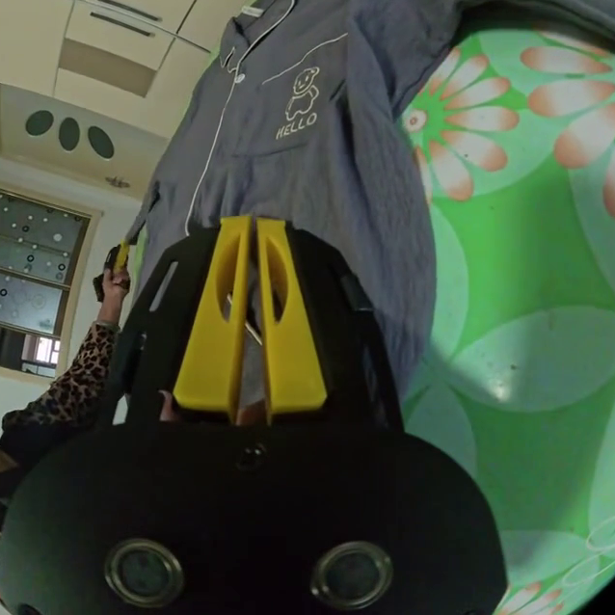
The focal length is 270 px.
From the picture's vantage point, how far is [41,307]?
4.854ft

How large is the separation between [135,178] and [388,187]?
2.63 meters

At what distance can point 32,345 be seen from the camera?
4.513 feet

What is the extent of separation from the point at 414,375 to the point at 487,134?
0.370 ft

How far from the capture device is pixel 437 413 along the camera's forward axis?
10.7cm

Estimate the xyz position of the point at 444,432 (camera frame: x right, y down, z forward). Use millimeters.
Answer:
(58, 53, 103)

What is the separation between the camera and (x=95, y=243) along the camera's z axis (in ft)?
6.14

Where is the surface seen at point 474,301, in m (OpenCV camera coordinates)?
(0.069, 0.000, 0.102)

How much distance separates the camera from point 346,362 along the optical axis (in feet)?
0.25

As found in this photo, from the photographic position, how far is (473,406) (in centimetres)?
9.6

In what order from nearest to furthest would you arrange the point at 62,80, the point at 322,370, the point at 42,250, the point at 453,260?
the point at 322,370 < the point at 453,260 < the point at 62,80 < the point at 42,250

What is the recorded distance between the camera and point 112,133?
1431 millimetres

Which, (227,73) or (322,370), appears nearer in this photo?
(322,370)

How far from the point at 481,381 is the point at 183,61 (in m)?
1.30

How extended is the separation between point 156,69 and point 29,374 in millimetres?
2187

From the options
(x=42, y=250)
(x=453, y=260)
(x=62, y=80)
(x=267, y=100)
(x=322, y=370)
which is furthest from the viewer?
(x=42, y=250)

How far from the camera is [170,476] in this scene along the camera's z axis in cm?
4.4

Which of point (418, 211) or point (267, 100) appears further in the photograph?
point (267, 100)

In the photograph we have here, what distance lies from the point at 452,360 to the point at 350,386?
6.0cm

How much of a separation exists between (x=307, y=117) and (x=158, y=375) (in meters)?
0.21

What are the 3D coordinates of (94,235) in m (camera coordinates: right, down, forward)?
(-1.913, -0.587, 1.876)

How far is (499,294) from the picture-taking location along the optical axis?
94 millimetres

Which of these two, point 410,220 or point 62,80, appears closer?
point 410,220
